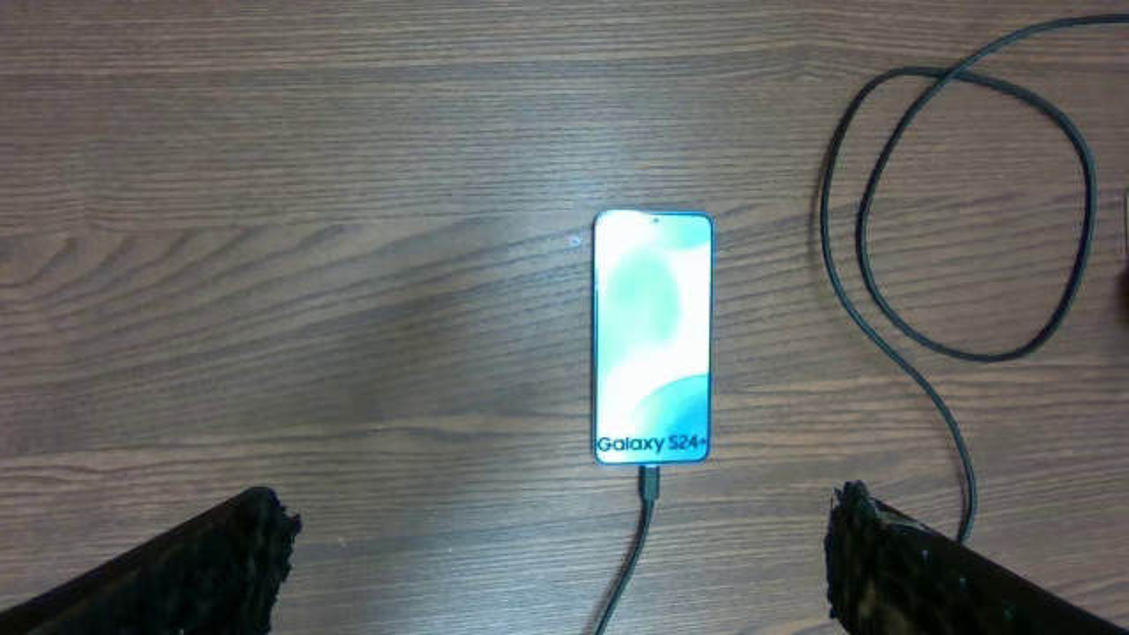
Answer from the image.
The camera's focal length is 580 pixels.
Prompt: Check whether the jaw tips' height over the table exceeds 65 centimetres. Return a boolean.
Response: false

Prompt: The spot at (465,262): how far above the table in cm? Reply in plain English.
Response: It's 0.0 centimetres up.

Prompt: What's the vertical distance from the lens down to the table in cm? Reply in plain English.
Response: It's 35.6 centimetres up.

